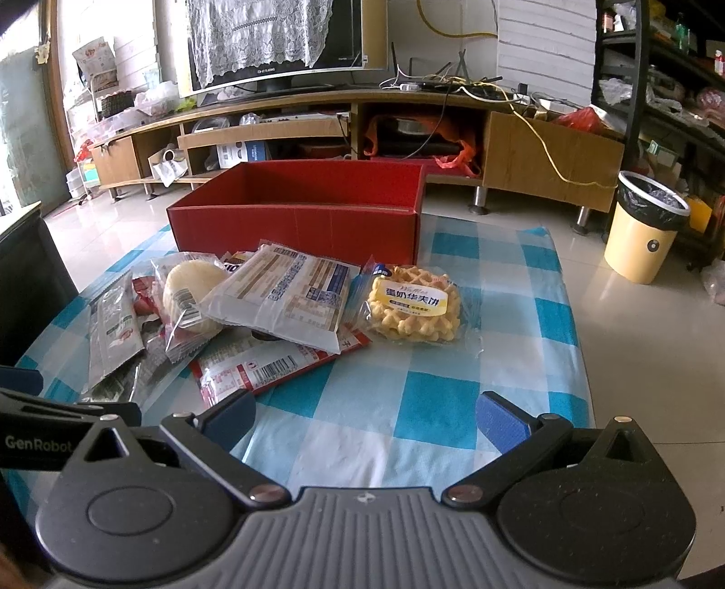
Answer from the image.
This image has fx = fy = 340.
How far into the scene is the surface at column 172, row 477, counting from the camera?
2.1 in.
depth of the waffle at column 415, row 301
10.4 in.
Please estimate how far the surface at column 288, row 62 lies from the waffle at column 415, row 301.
47.1 in.
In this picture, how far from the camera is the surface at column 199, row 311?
8.7 in.
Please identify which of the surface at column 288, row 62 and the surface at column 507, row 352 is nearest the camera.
The surface at column 507, row 352.
